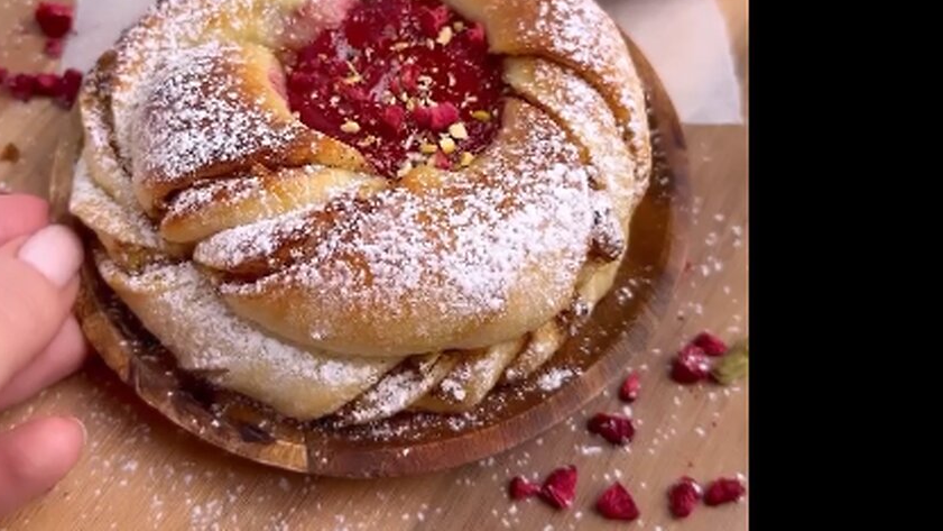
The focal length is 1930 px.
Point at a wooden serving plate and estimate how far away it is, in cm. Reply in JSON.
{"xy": [412, 429], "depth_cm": 40.5}
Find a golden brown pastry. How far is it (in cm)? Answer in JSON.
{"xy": [363, 168], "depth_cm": 40.7}
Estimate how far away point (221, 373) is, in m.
0.405
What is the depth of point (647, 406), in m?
0.439
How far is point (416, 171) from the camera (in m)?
0.405
